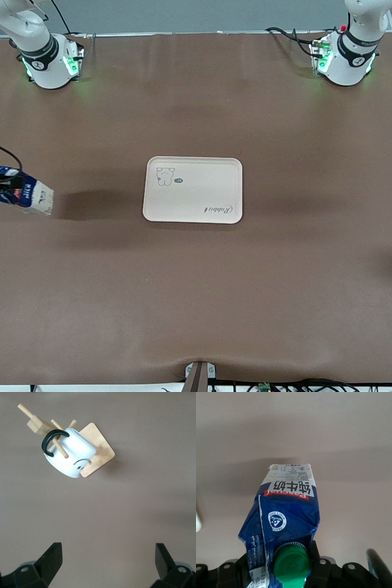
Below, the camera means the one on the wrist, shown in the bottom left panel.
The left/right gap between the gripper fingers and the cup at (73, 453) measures 91mm left.
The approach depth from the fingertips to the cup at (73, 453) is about 195mm.
